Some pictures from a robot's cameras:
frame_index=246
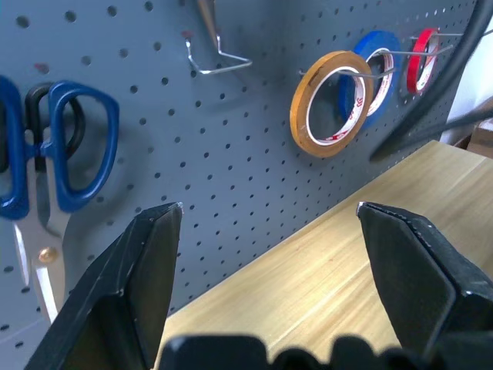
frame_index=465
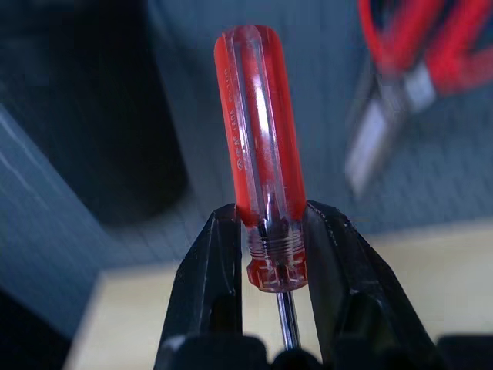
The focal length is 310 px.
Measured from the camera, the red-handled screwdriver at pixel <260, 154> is 9.9cm away.
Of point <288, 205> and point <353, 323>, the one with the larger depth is point <288, 205>.
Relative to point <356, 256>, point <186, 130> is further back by 16.0cm.
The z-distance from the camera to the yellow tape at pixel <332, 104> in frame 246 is 35.9cm.
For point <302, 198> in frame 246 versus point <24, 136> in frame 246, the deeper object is point <302, 198> in frame 246.
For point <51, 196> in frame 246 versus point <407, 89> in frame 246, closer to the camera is point <51, 196> in frame 246.
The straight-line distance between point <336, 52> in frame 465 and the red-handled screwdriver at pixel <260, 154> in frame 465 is 13.3cm.
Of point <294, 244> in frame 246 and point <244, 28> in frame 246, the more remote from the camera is point <294, 244> in frame 246.
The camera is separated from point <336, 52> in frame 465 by 19.4cm.
